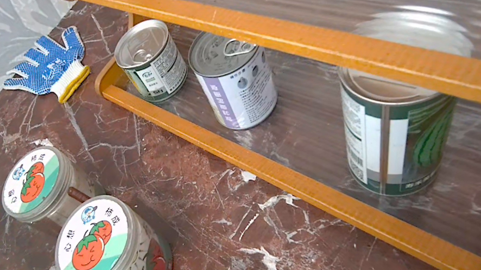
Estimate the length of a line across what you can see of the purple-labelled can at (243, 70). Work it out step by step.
Actual span ≈ 6.6 cm
Edges: (204, 91), (265, 60)
Apparent span = √((265 − 204)² + (91 − 60)²) = 68 px
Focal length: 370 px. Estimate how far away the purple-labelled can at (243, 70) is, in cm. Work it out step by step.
Distance from the camera = focal length × actual span / apparent span = 370 × 6.6 / 68 = 35.9 cm
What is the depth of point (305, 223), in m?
0.352
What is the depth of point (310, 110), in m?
0.403
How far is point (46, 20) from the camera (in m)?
0.782
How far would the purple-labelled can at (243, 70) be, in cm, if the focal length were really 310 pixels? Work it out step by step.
Distance from the camera = focal length × actual span / apparent span = 310 × 6.6 / 68 = 30.1 cm
